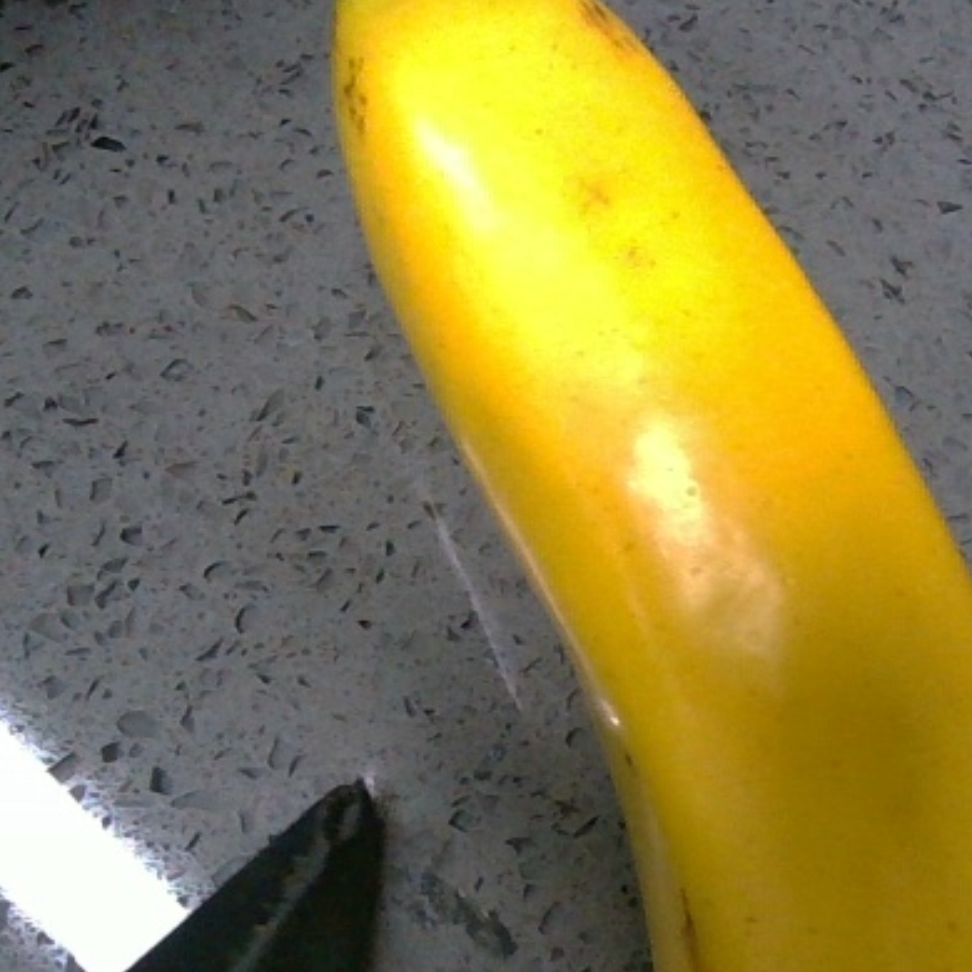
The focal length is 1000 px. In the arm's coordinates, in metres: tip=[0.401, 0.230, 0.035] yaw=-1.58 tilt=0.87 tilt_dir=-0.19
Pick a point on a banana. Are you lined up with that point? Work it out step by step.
Banana: pixel (756, 601)
Going straight down, the gripper lands at: (712, 812)
Error right in the image ≈ -0.006 m, after correcting for the viewing angle (in raw pixels, the point is right of the landing spot)
Error up in the image ≈ 0.013 m
Image right, in the arm's axes = (cos(yaw), sin(yaw)) = (cos(-1.58), sin(-1.58)) = (-0.009, -1.000)
Image up, in the arm's axes = (-sin(yaw), cos(yaw)) = (1.000, -0.009)
Move = error right × image right + error up × image up = -0.006 × (-0.009, -1.000) + 0.013 × (1.000, -0.009) = (0.013, 0.006) m
Target = tip + move = (0.401, 0.230) + (0.013, 0.006) = (0.414, 0.236) m
Distance to move = √(0.013² + 0.006²) = 0.014 m
Lined up (within 0.02 m)? 0.014 < 0.02, so yes
